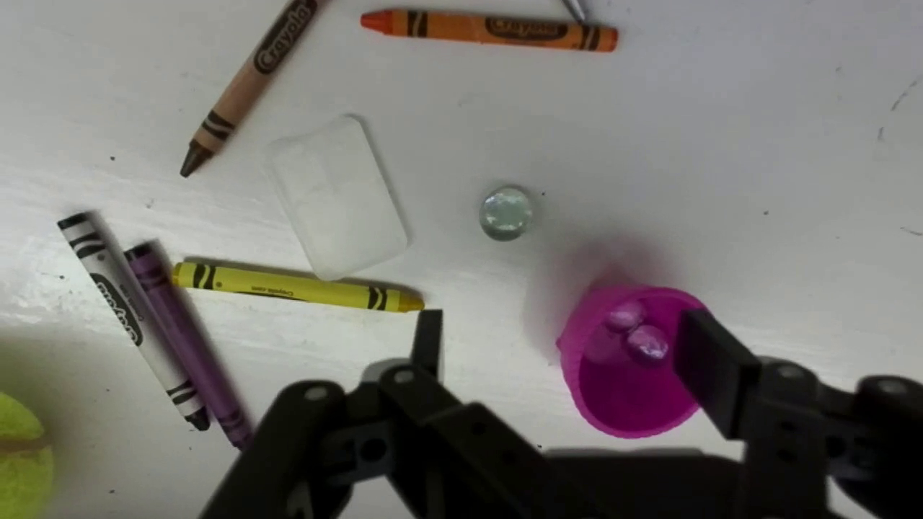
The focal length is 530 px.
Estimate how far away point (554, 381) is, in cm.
23.2
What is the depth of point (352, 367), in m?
0.214
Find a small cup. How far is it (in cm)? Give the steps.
Location: (616, 386)
Edge pixels: (623, 437), (633, 286)
Apparent size = √((633 - 623)² + (437 - 286)²) = 151 px
True size ≈ 5.9 cm
Depth = focal length · true size / apparent size = 530 · 5.9 / 151 = 20.7 cm
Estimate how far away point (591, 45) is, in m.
0.191
